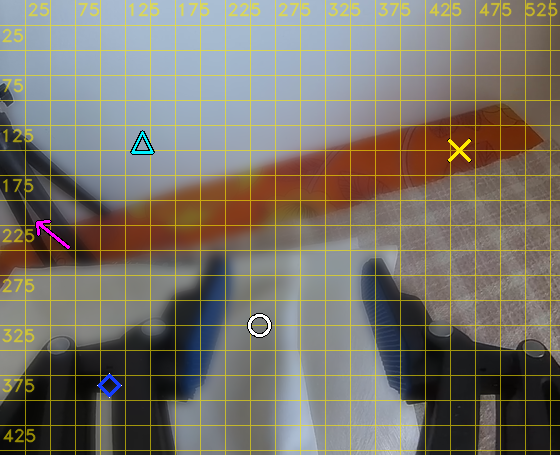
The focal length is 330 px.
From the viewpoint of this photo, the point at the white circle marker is 16.1 cm away.
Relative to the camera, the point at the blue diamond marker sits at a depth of 6.9 cm.
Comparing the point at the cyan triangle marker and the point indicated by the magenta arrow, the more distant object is the point indicated by the magenta arrow.
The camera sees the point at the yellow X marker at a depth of 30.7 cm.
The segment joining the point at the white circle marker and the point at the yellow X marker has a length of 27.8 cm.
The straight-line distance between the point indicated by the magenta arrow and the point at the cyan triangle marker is 20.8 cm.
